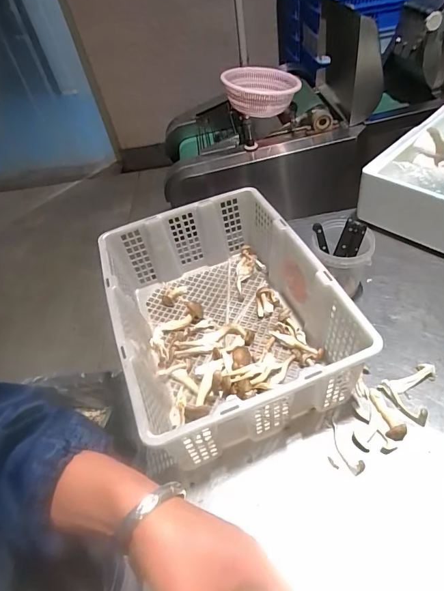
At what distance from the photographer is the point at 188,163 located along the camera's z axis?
1.43 meters

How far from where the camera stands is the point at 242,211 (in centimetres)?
88.1

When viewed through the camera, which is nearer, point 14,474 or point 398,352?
point 14,474

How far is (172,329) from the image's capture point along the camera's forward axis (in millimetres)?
807

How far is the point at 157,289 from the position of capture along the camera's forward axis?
0.92 meters

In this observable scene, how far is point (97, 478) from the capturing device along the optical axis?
0.29 m

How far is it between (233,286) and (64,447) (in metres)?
0.60

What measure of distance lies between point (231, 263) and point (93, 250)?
213.3 cm

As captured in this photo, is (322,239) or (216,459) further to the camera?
(322,239)

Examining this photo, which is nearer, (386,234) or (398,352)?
(398,352)

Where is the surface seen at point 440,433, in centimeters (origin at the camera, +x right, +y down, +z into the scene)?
(34.4, 21.7, 61.1)

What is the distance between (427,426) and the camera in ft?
2.04

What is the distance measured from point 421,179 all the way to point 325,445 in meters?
0.63

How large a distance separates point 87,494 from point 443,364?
0.65 m

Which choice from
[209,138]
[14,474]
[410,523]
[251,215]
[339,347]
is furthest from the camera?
[209,138]

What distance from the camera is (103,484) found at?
28.8 centimetres

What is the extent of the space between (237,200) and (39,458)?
67.7cm

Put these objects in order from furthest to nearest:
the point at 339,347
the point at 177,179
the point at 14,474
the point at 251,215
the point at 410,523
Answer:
the point at 177,179, the point at 251,215, the point at 339,347, the point at 410,523, the point at 14,474

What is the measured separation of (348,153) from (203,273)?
2.599ft

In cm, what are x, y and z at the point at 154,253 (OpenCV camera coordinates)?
(-15.4, -9.8, 88.9)

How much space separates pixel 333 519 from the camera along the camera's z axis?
0.57 meters

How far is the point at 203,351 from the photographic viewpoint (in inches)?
29.88

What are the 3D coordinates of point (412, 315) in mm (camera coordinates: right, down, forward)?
(387, 40, 777)
